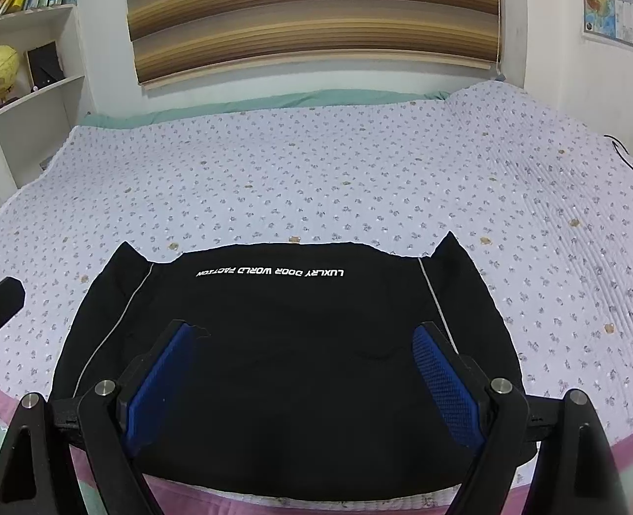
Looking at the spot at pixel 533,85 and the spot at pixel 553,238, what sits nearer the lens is the spot at pixel 553,238.
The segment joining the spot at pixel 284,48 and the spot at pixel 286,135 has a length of 34 cm.
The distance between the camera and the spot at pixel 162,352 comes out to 9 cm.
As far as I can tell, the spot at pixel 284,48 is 83 cm from the camera.
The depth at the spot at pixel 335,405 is 25 cm.
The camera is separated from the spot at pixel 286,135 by 83 cm.
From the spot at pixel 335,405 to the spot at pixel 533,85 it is 112 cm.
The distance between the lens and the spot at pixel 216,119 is 93 cm.
